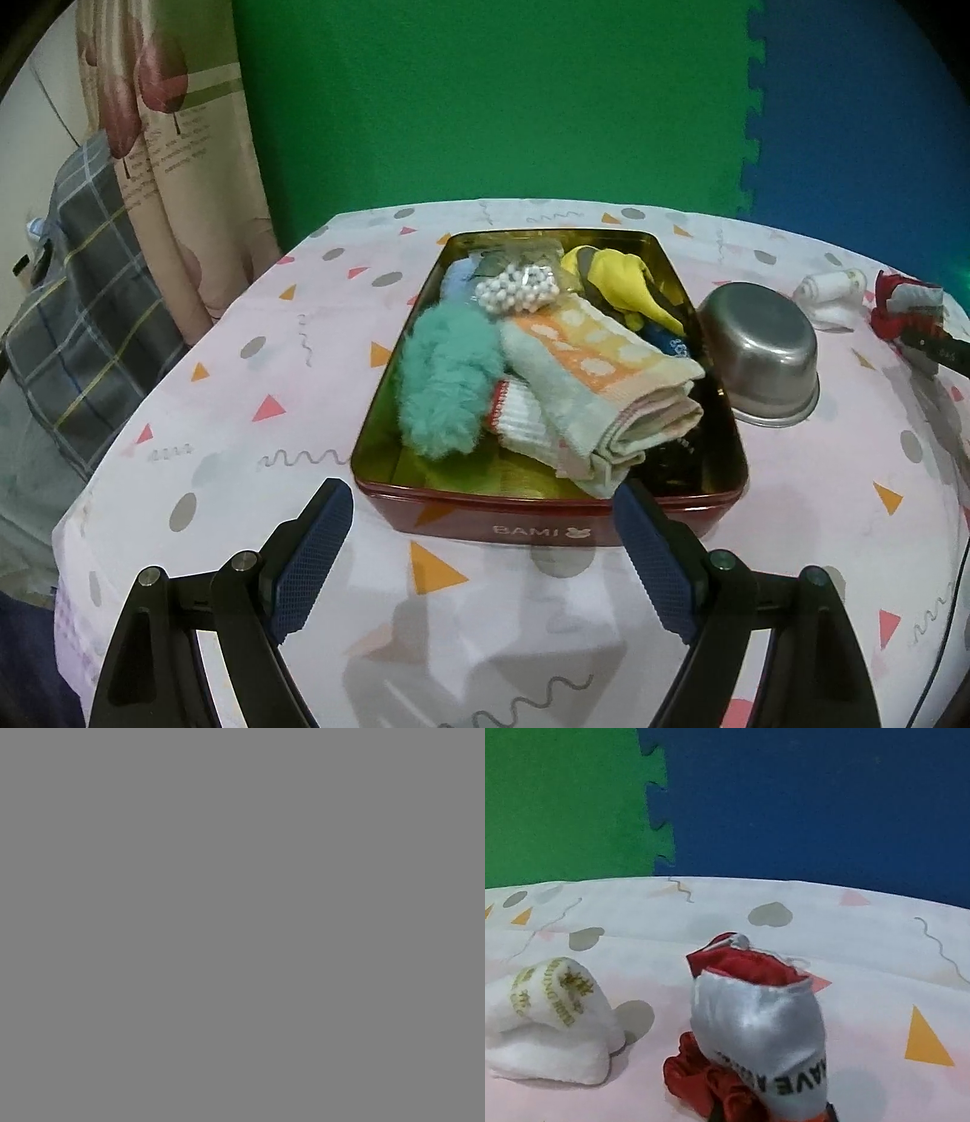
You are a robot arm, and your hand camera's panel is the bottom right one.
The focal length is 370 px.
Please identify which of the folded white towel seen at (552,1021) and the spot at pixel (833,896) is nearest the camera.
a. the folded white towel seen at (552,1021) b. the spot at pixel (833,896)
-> a
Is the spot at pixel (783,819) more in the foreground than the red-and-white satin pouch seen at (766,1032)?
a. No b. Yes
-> a
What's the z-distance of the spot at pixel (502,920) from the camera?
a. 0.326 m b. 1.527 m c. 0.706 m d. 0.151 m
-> a
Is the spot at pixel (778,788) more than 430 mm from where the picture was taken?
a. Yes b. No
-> b
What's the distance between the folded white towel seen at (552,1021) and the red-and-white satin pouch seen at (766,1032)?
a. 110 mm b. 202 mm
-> a
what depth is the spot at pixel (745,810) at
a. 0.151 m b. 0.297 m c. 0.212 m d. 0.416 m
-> b
